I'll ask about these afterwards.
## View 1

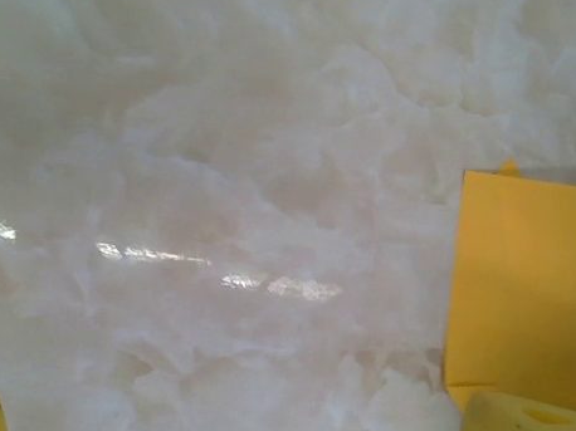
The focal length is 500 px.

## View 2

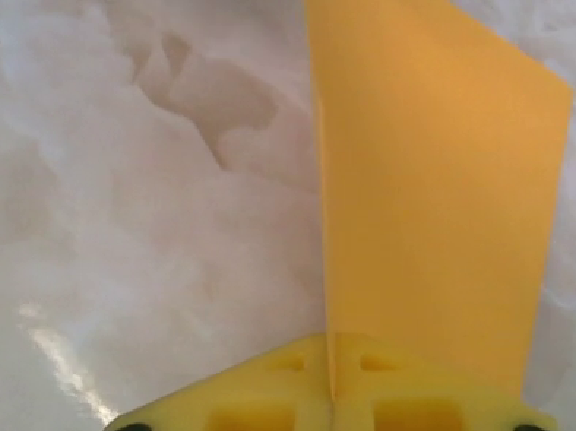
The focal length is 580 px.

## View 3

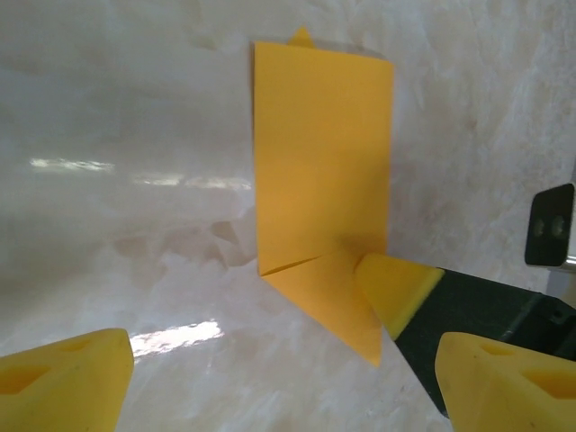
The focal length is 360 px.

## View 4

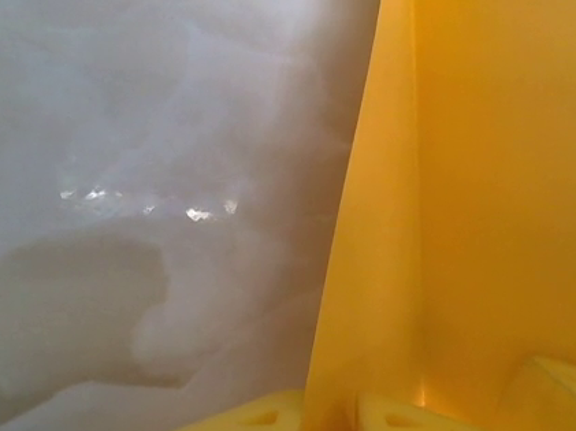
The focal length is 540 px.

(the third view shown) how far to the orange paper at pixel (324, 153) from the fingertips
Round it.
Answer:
The gap is 10 centimeters.
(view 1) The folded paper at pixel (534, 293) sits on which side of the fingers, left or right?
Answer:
Right for the folded paper at pixel (534, 293).
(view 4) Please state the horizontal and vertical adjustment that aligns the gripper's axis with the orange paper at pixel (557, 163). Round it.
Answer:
Correction is 4 centimeters right and 4 centimeters up.
